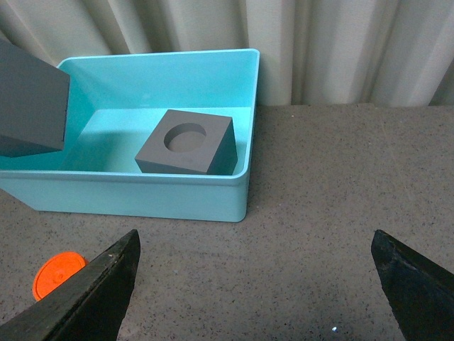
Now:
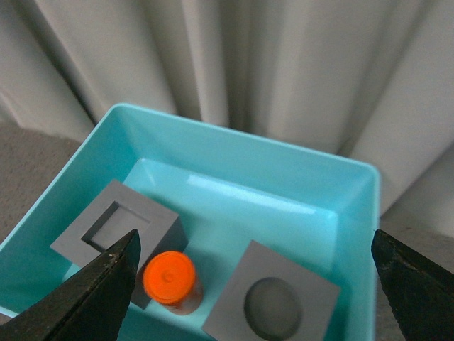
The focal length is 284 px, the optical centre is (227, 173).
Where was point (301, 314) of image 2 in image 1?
[205, 136]
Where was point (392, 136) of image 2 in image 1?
[253, 21]
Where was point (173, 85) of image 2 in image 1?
[104, 36]
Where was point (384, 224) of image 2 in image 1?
[287, 108]
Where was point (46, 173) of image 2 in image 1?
hidden
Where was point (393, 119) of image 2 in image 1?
[248, 8]
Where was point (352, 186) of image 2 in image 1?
[248, 76]
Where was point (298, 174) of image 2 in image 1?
[208, 79]
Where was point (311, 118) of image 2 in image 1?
[201, 29]
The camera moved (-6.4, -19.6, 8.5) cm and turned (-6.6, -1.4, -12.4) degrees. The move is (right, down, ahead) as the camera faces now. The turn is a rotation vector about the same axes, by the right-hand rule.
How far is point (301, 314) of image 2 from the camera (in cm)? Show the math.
In image 1: (205, 136)
Lens distortion: small
With the camera's turn undone = (205, 136) rotated by (6.6, 1.4, 12.4) degrees = (224, 99)
Disparity in y = 99 − 314 = -215 px
Pixels from centre = 99 − 173 = -74 px
Depth = (focal length × move down − pixels from centre × move ahead) / disparity = (284 × (-19.6) − (-74) × 8.5) / (-215) = (-5566.4 − (-629)) / (-215) = -4937.4 / (-215) = 23.0 cm
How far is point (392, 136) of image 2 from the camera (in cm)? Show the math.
In image 1: (253, 21)
Lens distortion: small
With the camera's turn undone = (253, 21) rotated by (6.6, 1.4, 12.4) degrees = (300, -14)
Disparity in y = -14 − 136 = -150 px
Pixels from centre = -14 − 173 = -187 px
Depth = (focal length × move down − pixels from centre × move ahead) / disparity = (284 × (-19.6) − (-187) × 8.5) / (-150) = (-5566.4 − (-1589.5)) / (-150) = -3976.9 / (-150) = 26.5 cm
